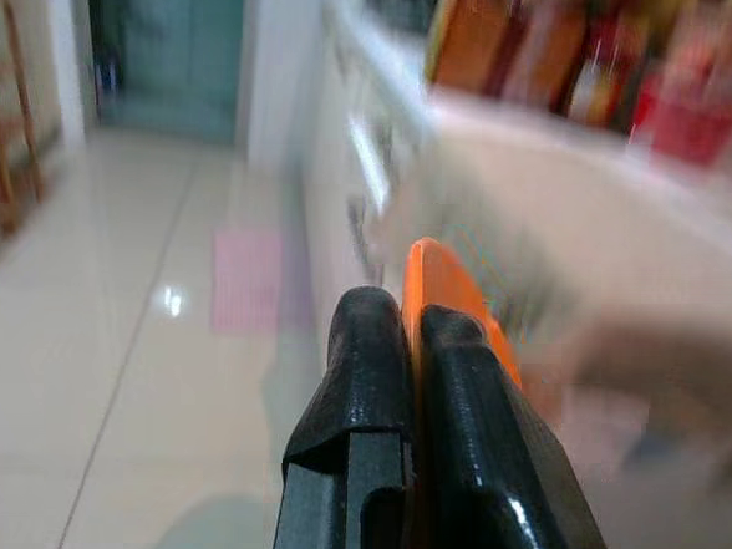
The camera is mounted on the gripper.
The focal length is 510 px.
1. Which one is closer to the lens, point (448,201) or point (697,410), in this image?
point (697,410)
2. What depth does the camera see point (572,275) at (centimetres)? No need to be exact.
30cm
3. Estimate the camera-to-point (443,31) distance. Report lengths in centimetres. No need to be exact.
61cm
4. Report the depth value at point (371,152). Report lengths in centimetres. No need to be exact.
80cm
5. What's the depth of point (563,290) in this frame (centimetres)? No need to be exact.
29cm
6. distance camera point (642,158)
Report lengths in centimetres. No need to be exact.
60cm
